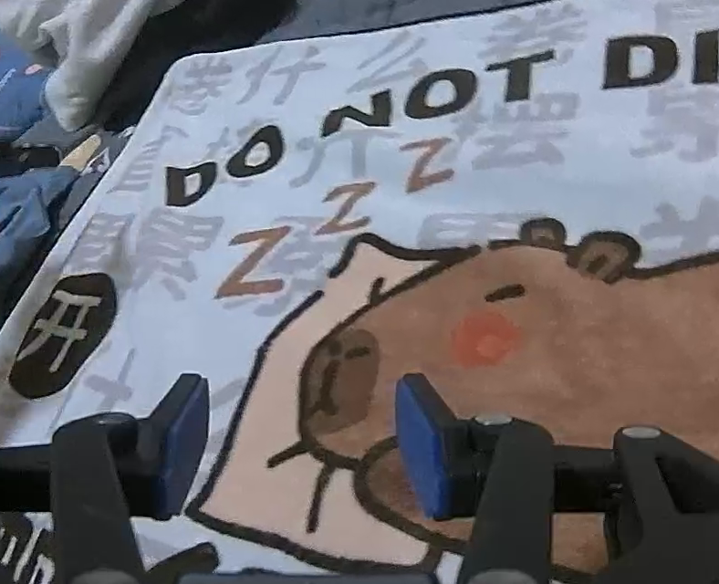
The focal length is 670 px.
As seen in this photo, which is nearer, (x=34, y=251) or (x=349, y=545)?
(x=349, y=545)

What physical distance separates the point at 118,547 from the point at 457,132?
1.233 feet

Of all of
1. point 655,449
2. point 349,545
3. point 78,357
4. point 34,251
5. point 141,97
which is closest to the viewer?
point 655,449

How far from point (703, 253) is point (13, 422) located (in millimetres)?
446

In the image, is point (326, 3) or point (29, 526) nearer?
point (29, 526)

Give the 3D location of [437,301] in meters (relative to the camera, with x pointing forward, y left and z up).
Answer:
(0.340, -0.039, -0.005)

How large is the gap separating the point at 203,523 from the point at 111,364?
0.495ft

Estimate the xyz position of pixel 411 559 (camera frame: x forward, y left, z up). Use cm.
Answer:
(25.8, -2.2, -10.7)

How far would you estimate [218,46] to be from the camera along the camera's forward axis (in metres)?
0.66

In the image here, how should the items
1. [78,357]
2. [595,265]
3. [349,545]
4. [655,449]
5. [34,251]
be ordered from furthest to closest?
[34,251], [78,357], [595,265], [349,545], [655,449]

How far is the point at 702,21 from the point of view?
1.216 feet

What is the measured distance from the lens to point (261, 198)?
0.46 metres

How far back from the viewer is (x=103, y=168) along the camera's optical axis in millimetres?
649

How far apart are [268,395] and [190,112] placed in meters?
0.33

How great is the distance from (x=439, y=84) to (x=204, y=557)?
1.100ft

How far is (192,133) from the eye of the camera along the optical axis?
1.845 ft

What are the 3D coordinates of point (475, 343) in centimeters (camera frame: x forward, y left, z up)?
(31.5, -5.4, -2.4)

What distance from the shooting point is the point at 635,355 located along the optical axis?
27.1 centimetres

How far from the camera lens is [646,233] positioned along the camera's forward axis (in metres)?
0.30

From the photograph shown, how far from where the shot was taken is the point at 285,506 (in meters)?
0.30

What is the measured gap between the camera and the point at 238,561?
29.7 centimetres

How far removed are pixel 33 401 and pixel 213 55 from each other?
380mm
